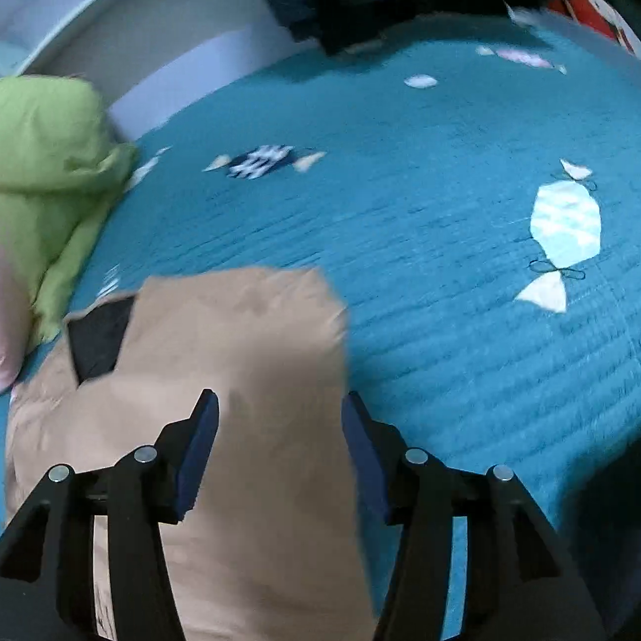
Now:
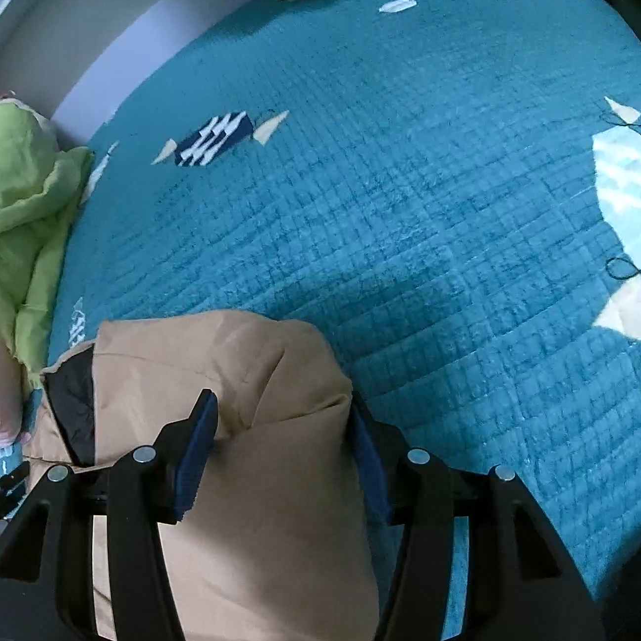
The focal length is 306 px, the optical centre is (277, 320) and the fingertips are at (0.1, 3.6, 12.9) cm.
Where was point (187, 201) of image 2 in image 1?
[235, 203]
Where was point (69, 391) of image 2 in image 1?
[97, 330]
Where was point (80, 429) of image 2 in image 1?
[100, 362]
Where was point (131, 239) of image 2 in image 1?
[177, 223]
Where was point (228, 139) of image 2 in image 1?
[275, 164]
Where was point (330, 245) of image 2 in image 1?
[340, 240]
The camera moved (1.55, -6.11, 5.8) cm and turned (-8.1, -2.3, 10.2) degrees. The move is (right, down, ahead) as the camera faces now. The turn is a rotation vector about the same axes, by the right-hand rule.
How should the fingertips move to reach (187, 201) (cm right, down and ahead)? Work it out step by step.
Same point in image 1: (235, 203)
Lens distortion: significant, but it mostly cancels in the depth
Without the rotation = (235, 203) rotated by (8.1, 2.3, -10.2) degrees = (220, 160)
Shift in y = 160 - 201 = -41 px
Pixels from centre = 160 - 320 = -160 px
Depth = (focal length * move down - pixels from centre * move ahead) / shift = (306 * (-6.11) - (-160) * 5.8) / (-41) = (-1869.66 - (-928)) / (-41) = -941.66 / (-41) = 23.0 cm
Right of the camera ~ -7.4 cm
Down from the camera ~ -9.8 cm
Offset = (right, down, depth) - fingertips = (-7.4, -9.8, 23.0) - (0.1, 3.6, 12.9) = (-7.5, -13.4, 10.1) cm
Between the fingers? no
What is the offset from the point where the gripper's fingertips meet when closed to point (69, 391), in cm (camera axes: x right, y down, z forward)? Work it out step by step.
Same point in image 1: (97, 330)
Lens distortion: too large to triangulate
Estimated depth ~ 22.6 cm
Right of the camera ~ -19.0 cm
Down from the camera ~ 6.4 cm
Offset = (right, down, depth) - fingertips = (-19.0, 6.4, 22.6) - (0.1, 3.6, 12.9) = (-19.1, 2.8, 9.7) cm
Between the fingers? no
